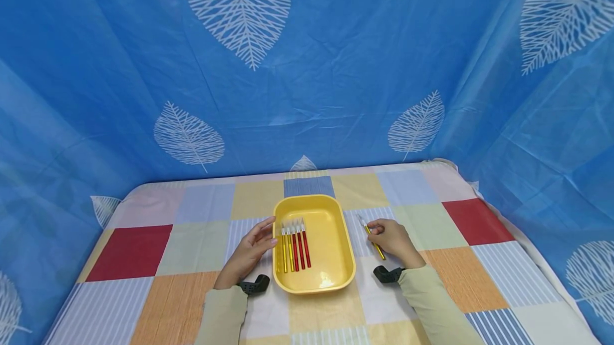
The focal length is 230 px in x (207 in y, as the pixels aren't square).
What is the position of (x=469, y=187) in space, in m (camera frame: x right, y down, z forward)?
(0.467, 0.050, 0.672)

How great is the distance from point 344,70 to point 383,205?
39.5 centimetres

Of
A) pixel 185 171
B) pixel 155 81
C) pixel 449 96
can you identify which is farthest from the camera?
pixel 185 171

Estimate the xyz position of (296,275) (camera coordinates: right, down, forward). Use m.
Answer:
(-0.023, 0.247, 0.507)

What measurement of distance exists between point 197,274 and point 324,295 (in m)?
0.279

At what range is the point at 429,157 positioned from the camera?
2.541ft

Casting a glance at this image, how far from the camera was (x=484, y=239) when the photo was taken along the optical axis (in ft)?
1.853

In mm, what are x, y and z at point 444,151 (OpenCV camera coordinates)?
(450, -76, 765)

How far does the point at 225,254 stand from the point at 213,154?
300mm

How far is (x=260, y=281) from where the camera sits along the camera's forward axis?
18.77 inches

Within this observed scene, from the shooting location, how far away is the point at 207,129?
59.0cm

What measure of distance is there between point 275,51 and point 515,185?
2.091ft

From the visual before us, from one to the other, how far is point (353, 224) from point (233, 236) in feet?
0.995

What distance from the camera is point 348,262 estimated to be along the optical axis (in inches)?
20.33

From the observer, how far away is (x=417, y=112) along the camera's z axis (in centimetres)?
61.8

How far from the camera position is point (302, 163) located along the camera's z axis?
739 millimetres

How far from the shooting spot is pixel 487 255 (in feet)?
1.761

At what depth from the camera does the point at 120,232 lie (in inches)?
23.28

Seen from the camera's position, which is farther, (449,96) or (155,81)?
(449,96)

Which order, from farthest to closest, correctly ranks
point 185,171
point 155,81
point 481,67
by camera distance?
point 185,171 > point 481,67 > point 155,81

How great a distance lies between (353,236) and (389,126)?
13.64 inches

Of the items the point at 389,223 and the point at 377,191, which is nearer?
the point at 389,223

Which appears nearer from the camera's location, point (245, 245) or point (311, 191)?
point (245, 245)
